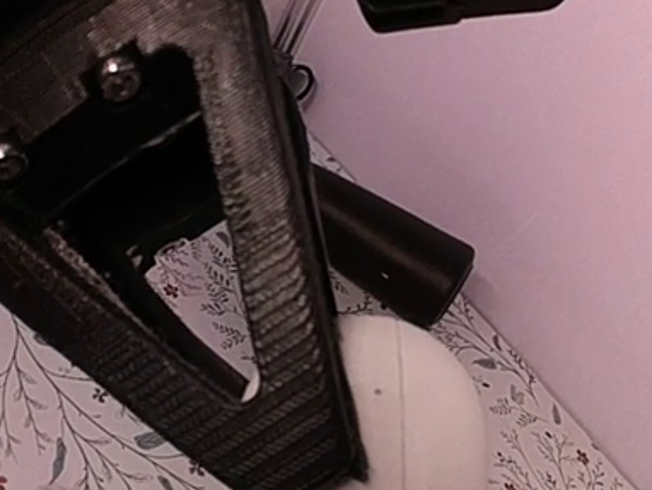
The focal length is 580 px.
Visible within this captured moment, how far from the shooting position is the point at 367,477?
0.245ft

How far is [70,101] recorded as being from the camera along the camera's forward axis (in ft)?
0.249

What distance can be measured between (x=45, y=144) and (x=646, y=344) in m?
0.590

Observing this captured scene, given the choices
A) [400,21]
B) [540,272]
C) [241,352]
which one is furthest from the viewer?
[540,272]

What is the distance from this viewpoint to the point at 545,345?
2.003 ft

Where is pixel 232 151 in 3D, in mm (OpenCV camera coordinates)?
(-12, -12, 74)

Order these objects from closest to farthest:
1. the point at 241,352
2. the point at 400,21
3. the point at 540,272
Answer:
the point at 400,21, the point at 241,352, the point at 540,272

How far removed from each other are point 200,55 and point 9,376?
376 millimetres

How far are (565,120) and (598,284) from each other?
6.85 inches

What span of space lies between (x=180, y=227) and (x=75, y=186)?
34 mm

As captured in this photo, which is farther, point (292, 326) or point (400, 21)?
point (400, 21)

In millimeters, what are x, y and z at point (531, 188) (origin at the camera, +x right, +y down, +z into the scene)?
(220, -61, 597)

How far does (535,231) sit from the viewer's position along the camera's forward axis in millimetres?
602

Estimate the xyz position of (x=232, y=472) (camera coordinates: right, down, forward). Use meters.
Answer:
(-0.012, 0.030, 0.072)

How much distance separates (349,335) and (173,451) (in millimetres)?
343

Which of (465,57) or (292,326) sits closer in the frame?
(292,326)

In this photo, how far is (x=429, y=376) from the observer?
3.20 inches

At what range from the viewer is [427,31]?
65.8 centimetres

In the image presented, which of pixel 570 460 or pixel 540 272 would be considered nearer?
pixel 570 460

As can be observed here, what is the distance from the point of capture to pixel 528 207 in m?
0.604

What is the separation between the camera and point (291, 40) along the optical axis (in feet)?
2.645

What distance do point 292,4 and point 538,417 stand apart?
24.63 inches

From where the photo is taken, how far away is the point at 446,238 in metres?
0.570
